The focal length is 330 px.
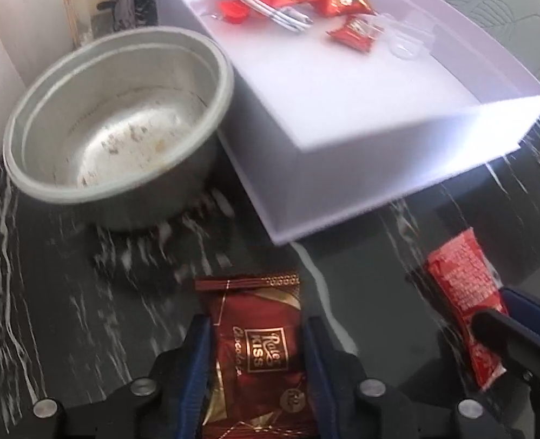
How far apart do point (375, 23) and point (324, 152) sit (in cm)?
22.7

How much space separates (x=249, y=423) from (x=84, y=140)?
15.2 centimetres

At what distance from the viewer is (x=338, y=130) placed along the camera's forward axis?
0.611 feet

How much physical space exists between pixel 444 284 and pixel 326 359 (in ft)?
0.26

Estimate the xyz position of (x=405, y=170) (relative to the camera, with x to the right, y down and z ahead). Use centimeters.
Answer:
(6.3, -2.3, 14.6)

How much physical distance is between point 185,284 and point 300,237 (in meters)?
0.06

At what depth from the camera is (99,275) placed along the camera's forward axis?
0.13m

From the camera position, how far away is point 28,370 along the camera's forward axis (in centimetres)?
10.4

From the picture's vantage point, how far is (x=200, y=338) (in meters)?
0.10

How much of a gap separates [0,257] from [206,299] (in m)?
0.11

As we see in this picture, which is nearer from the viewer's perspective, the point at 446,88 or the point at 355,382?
the point at 355,382

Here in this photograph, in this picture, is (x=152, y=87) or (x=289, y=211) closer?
(x=289, y=211)

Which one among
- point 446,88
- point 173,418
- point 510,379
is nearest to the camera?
point 173,418

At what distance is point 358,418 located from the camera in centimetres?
6.8

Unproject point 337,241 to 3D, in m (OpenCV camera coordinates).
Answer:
(0.031, 0.010, 0.151)

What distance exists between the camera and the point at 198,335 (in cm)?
10.1

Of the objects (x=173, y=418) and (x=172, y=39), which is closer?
(x=173, y=418)

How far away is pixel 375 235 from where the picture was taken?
0.15 meters

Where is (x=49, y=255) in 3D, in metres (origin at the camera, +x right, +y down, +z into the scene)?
(-0.105, 0.016, 0.132)

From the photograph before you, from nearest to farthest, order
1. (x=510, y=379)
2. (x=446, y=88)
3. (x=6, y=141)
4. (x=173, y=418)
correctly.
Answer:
(x=173, y=418) → (x=6, y=141) → (x=510, y=379) → (x=446, y=88)

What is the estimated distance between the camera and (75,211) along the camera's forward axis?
0.475 ft

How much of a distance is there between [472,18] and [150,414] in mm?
636

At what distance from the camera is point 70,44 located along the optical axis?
0.420 ft
